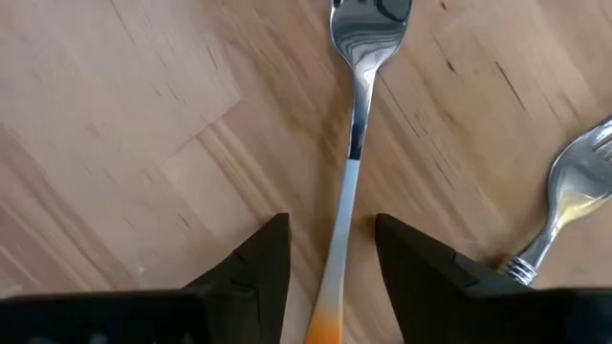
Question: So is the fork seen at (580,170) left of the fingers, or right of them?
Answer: right

